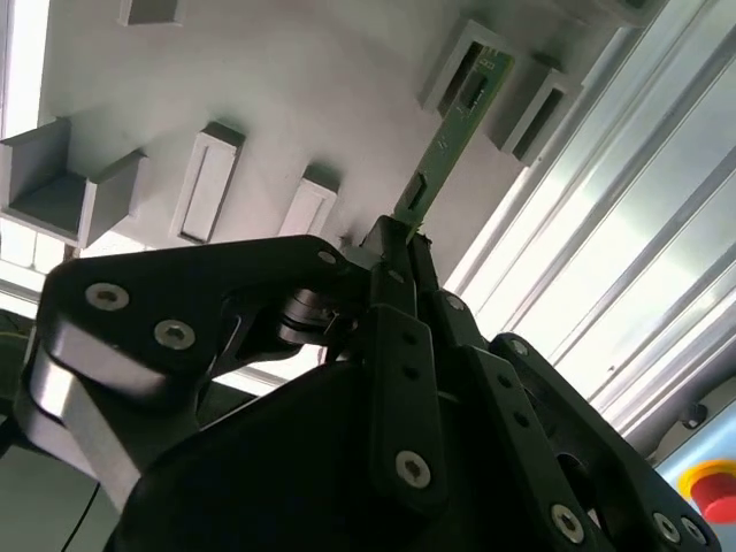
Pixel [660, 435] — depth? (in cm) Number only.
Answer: 30.4
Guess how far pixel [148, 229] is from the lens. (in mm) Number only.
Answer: 227
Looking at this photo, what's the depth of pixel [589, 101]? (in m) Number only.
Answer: 0.201
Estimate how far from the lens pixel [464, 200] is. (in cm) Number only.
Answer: 21.8
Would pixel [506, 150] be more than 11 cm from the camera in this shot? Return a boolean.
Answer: True
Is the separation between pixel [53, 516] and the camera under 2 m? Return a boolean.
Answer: True
